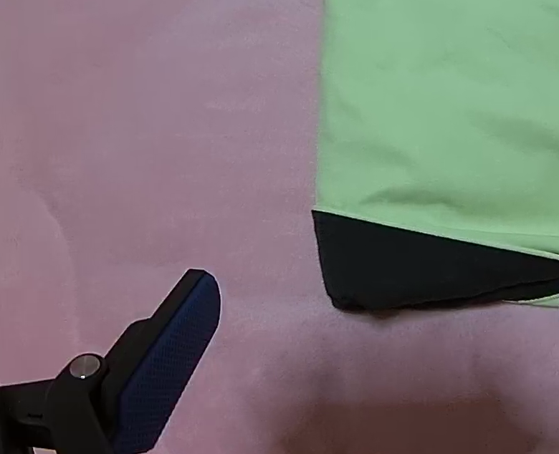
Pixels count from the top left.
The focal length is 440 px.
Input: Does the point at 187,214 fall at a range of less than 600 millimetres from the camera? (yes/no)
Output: yes
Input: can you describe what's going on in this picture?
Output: a light green piece of cloth with a black section along its lower edge is lying on a soft-looking pink surface. a dark gripper finger with a blue pad pokes in from the lower left, and it isn't touching the cloth. there's a darker shadow near the bottom right.
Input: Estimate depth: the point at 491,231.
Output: 215 millimetres
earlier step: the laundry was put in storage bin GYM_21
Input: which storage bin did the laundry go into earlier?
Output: bin GYM_21
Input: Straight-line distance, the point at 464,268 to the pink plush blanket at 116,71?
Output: 298 millimetres
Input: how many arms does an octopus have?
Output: eight arms
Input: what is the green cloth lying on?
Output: it's lying on top of a pink fabric surface.
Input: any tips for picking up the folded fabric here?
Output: pinch it gently at an edge or corner and lift slowly so it doesn't bunch up or come unfolded.
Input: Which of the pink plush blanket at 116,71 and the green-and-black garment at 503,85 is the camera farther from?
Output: the pink plush blanket
